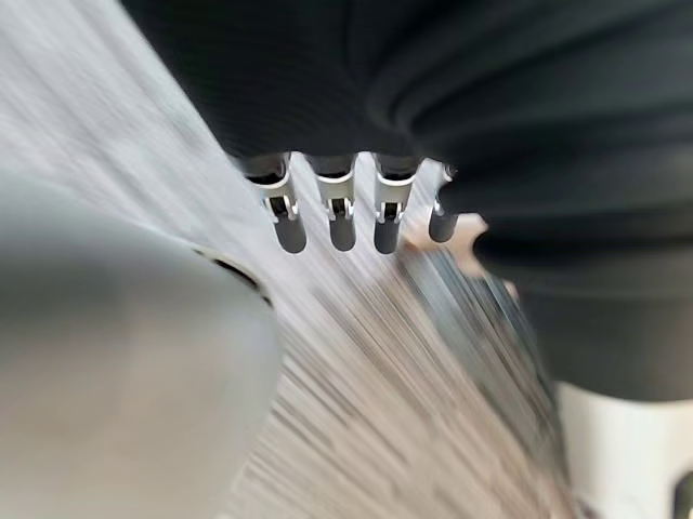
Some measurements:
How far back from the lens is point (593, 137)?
roughly 6.3 cm
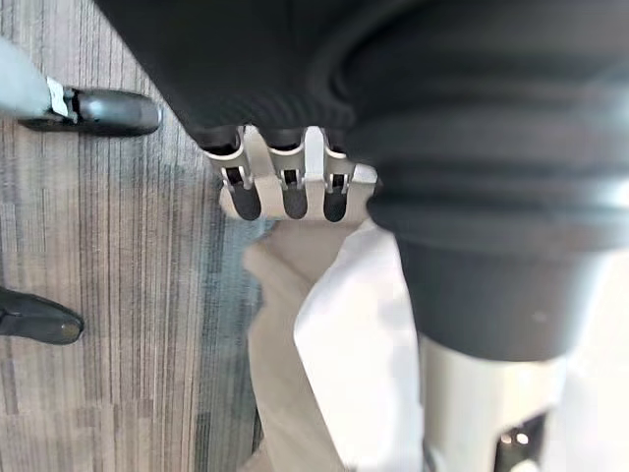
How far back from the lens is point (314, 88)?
roughly 6.9 cm
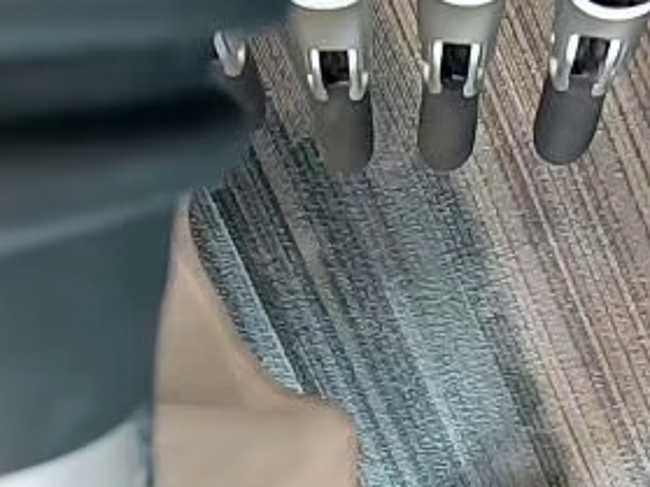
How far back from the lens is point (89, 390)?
roughly 6.5 cm
